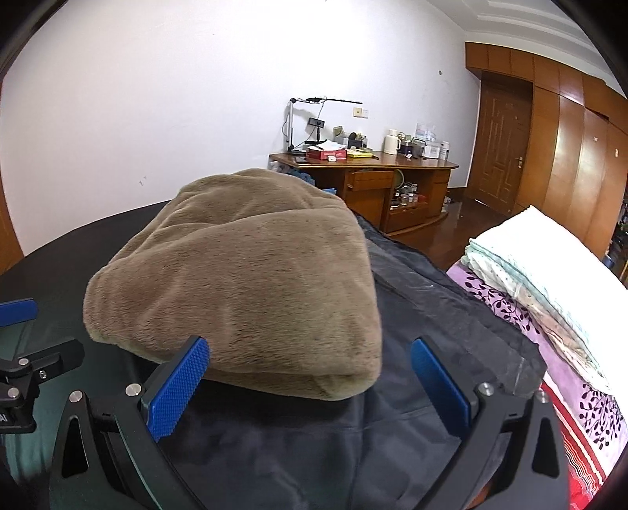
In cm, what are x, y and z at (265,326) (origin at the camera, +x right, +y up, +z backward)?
(-2.5, -3.2, -12.9)

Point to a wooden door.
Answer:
(502, 144)

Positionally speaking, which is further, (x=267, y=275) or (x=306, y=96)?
(x=306, y=96)

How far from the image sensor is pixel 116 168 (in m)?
1.115

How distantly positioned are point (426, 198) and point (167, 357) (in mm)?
2489

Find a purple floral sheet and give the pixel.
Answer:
(569, 392)

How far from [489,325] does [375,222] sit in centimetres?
174.8

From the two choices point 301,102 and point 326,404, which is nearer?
point 326,404

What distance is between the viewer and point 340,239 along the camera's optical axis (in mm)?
205

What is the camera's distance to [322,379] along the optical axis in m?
0.147

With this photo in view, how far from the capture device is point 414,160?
6.667ft

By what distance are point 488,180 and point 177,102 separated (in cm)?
426.6

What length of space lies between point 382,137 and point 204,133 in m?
1.650

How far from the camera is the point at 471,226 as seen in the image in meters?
2.415

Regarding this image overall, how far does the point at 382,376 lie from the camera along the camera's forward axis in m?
0.183

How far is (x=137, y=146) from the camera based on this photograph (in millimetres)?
1130

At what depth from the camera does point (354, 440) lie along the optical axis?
135mm

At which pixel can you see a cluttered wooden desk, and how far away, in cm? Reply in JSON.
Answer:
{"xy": [373, 172], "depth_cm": 157.4}

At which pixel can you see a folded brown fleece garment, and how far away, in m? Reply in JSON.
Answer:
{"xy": [251, 274], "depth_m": 0.156}

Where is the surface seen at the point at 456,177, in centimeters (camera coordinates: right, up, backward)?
(233.9, 144.3, -315.3)

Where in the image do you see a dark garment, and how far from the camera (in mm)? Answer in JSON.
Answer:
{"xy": [432, 314], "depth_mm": 240}

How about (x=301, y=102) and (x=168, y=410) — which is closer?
(x=168, y=410)
